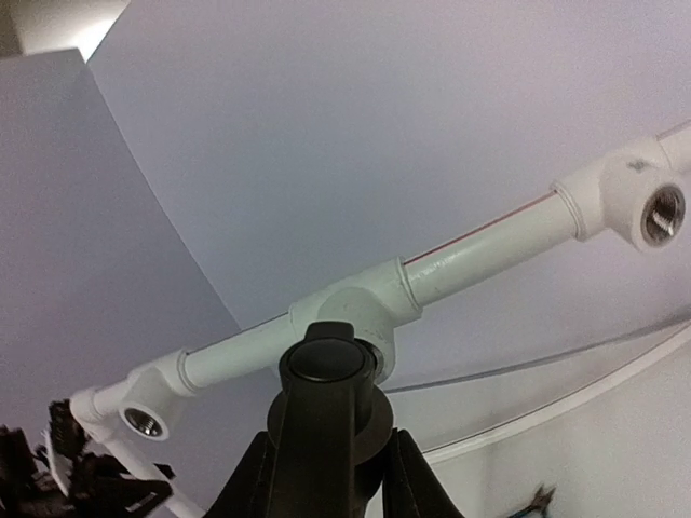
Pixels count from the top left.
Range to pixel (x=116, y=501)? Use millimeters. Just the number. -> 255
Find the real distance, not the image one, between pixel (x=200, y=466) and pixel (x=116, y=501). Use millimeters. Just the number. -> 371
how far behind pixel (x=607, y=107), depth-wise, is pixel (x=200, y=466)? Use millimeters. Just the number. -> 226
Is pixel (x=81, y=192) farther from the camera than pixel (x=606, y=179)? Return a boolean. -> true
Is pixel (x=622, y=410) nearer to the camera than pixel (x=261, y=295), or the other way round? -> pixel (x=622, y=410)
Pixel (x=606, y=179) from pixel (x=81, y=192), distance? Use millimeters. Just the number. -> 729
